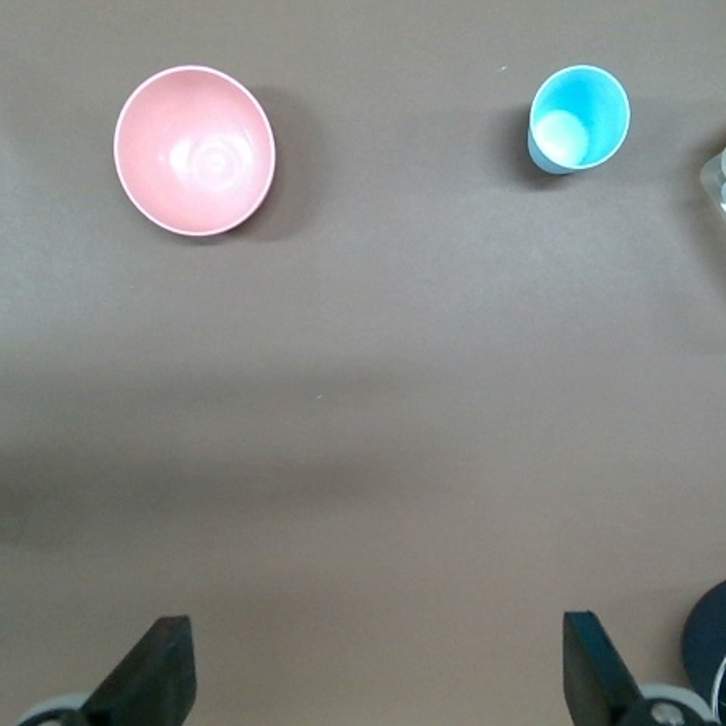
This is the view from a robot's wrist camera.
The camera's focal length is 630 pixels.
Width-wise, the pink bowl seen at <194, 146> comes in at 13.6 cm.
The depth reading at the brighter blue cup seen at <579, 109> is 53.7 cm.
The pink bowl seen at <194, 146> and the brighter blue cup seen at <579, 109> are 33.8 cm apart.
